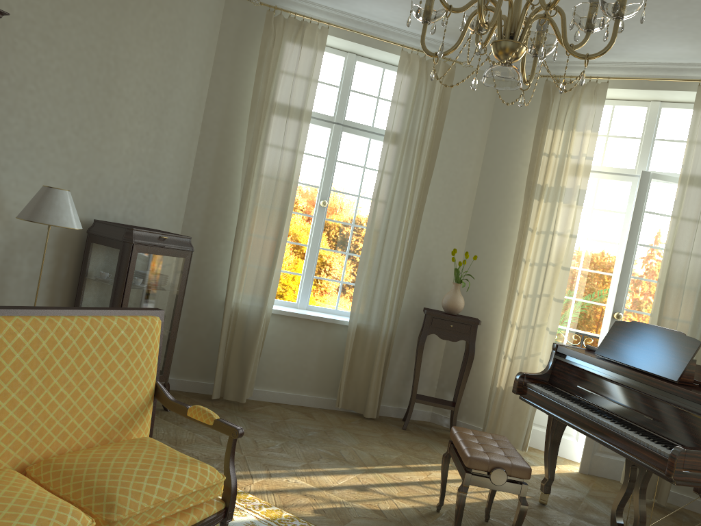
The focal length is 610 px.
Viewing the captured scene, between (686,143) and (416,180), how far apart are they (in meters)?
2.25

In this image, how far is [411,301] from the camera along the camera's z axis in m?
5.91

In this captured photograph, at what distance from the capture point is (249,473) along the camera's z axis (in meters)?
3.89

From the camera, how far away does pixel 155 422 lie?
4470mm

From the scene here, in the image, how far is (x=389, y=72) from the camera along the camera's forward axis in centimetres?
601

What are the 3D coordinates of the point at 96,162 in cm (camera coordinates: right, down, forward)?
(-188, -74, 448)

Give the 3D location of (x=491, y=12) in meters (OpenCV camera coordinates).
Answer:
(0.49, -0.87, 2.12)

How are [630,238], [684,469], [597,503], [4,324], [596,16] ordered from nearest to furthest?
1. [596,16]
2. [4,324]
3. [684,469]
4. [597,503]
5. [630,238]

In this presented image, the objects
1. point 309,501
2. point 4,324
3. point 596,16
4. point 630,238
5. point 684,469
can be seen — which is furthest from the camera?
point 630,238

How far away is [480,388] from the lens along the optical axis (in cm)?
583

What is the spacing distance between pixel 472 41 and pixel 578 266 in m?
2.32

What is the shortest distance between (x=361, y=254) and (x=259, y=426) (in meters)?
1.76

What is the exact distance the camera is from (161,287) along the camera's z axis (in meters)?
4.52

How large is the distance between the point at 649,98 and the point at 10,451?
18.3ft

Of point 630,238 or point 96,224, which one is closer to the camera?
point 96,224

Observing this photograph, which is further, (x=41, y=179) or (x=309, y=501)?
(x=41, y=179)

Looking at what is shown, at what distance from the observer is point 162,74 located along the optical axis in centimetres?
485

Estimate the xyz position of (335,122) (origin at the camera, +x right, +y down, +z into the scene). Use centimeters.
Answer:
(-14, -137, 593)

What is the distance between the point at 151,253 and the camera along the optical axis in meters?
4.37

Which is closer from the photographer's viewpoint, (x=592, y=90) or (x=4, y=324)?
(x=4, y=324)

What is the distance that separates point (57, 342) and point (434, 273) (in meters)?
4.13

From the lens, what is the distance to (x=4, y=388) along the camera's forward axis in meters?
2.14

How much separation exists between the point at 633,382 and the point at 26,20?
4398 mm
